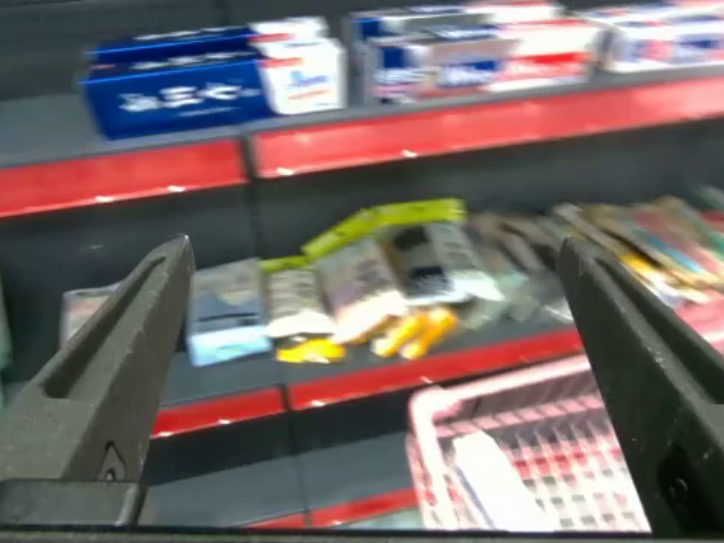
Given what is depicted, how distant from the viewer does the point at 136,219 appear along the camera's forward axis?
0.855 meters

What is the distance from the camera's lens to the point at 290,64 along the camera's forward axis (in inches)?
17.31

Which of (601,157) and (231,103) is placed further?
(601,157)

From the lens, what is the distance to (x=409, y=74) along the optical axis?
0.472 m

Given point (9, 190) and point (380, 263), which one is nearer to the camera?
point (9, 190)

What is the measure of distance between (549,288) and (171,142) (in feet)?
2.072

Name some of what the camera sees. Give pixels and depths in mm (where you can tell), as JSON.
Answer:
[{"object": "cart", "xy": [563, 451]}, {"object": "dark blue boxes", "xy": [216, 88], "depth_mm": 435}]

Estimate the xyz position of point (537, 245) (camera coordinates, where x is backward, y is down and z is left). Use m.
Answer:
(-0.903, -0.046, -0.308)

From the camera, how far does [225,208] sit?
88.1 cm

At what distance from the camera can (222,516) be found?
1001mm

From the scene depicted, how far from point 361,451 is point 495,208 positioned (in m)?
0.587

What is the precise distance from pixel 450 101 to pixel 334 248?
45.1 cm

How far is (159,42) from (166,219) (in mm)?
445

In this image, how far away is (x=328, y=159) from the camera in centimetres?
46.5

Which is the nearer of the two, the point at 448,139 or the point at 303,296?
the point at 448,139

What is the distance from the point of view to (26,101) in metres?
0.496

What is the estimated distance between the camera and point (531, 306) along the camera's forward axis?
2.668ft

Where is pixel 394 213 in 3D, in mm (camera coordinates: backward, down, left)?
(-893, -103, -54)
